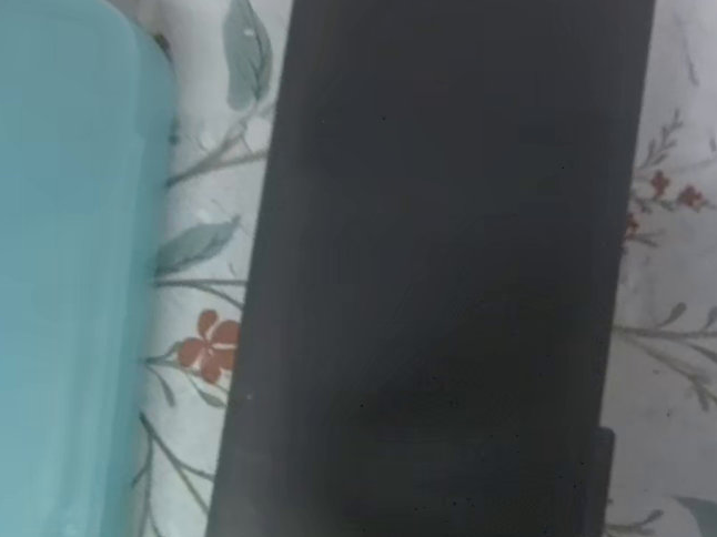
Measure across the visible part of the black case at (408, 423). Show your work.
Actual size ≈ 7.2 cm
Endpoints: (232, 394), (609, 457)
Apparent size = √((609 − 232)² + (457 − 394)²) = 382 px
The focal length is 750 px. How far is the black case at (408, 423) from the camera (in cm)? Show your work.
Depth = focal length × actual size / apparent size = 750 × 7.2 / 382 = 14.1 cm
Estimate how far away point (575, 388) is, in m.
0.136
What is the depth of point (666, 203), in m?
0.156
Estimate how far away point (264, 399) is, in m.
0.145
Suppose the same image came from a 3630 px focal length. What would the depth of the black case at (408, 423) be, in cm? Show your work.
Depth = focal length × actual size / apparent size = 3630 × 7.2 / 382 = 68.4 cm
